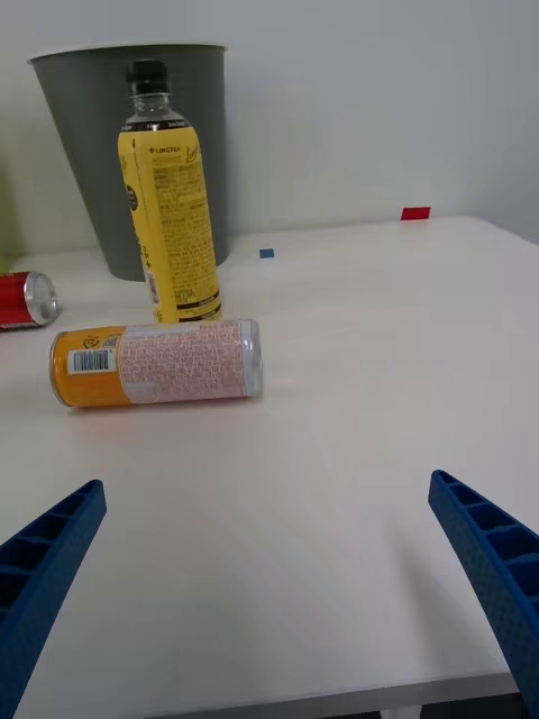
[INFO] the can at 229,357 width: 4.9 cm
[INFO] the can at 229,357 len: 13.2 cm
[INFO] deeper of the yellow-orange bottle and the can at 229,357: the yellow-orange bottle
